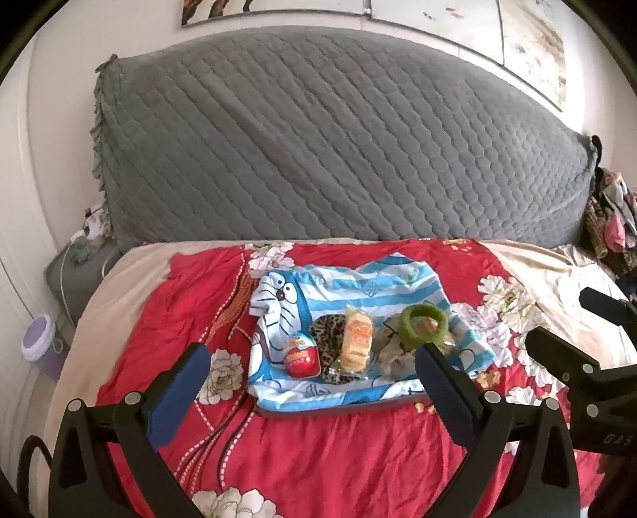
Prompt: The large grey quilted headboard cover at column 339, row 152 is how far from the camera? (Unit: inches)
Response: 21 inches.

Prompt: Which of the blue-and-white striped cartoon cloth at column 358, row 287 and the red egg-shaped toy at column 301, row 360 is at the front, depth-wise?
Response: The red egg-shaped toy.

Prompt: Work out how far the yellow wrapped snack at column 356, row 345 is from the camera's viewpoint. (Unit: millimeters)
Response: 302 millimeters.

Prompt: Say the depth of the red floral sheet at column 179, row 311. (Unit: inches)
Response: 15 inches.

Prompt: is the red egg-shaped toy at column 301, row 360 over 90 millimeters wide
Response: No.

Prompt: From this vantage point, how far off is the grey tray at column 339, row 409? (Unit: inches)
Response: 10 inches.

